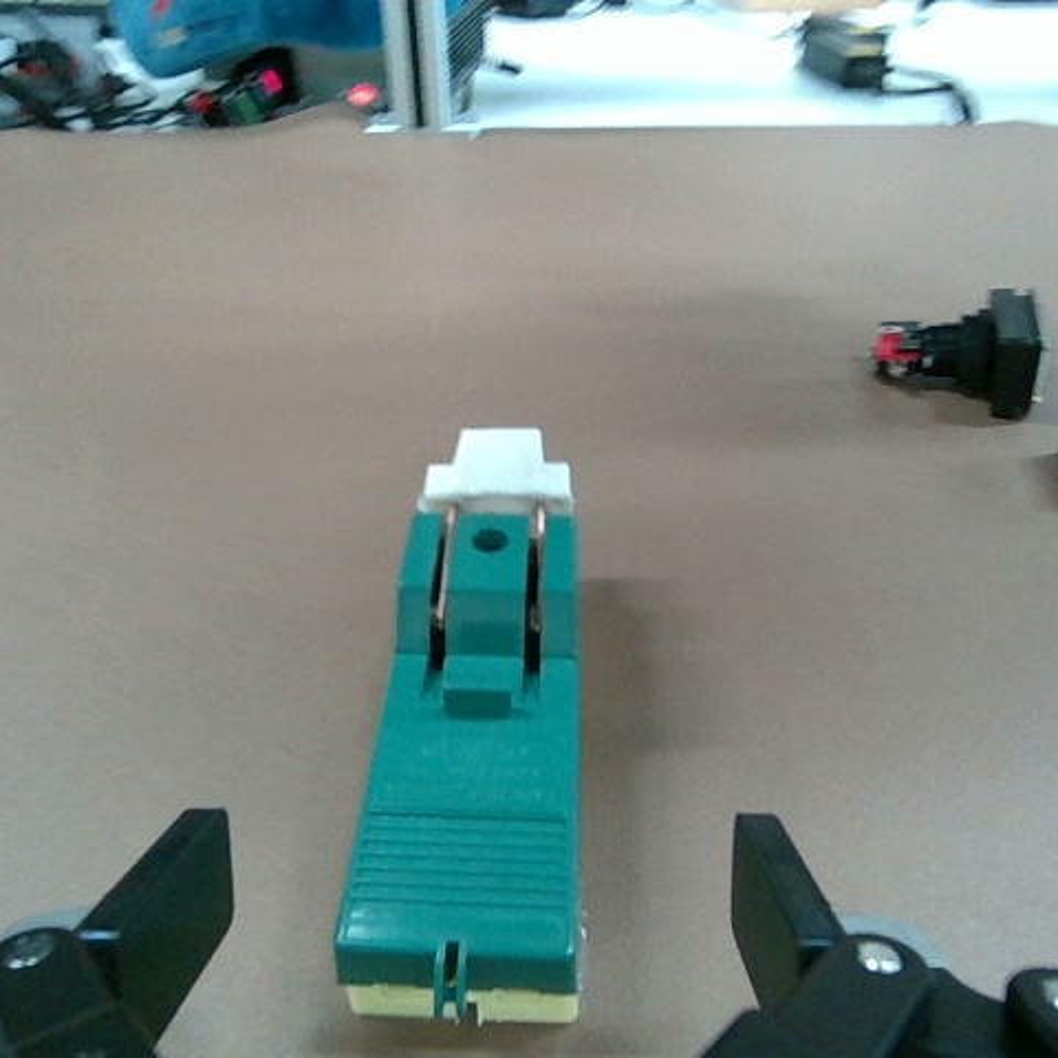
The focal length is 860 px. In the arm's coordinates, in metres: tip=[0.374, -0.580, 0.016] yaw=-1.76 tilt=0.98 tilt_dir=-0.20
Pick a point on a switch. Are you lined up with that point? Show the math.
Switch: at (474, 772)
Where the gripper would land if lowered straight down: (482, 861)
Offset right in the image ≈ -0.002 m
Offset up in the image ≈ 0.014 m
Image right, in the arm's axes = (cos(yaw), sin(yaw)) = (cos(-1.76), sin(-1.76)) = (-0.188, -0.982)
Image up, in the arm's axes = (-sin(yaw), cos(yaw)) = (0.982, -0.188)
Move = offset right · image right + offset up · image up = -0.002 · (-0.188, -0.982) + 0.014 · (0.982, -0.188) = (0.014, -0.001) m
New position = tip + move = (0.374, -0.580) + (0.014, -0.001) = (0.388, -0.581) m
Distance to move = √(0.014² + (-0.001)²) = 0.014 m
Lined up (within 0.02 m)? 0.014 < 0.02, so yes
